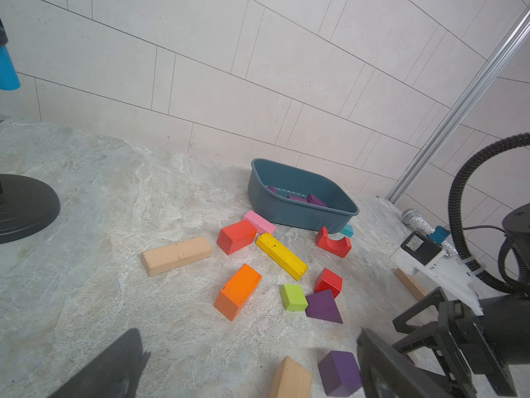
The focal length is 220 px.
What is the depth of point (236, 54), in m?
0.54
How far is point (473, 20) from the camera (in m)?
0.66
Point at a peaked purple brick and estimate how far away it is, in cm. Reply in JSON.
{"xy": [321, 307], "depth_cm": 31.9}
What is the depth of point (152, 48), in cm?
48.3
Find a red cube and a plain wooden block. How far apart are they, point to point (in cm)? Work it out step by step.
Red cube: pixel (328, 282), depth: about 34.7 cm
Plain wooden block: pixel (291, 379), depth: about 21.9 cm
Gap in the image plane: about 9.4 cm
Depth gap = 34.7 - 21.9 = 12.8 cm
Distance = sqrt(gap in the image plane^2 + depth gap^2) = sqrt(9.4^2 + 12.8^2) = 15.9 cm
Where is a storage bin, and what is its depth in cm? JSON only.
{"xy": [302, 215], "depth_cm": 47.2}
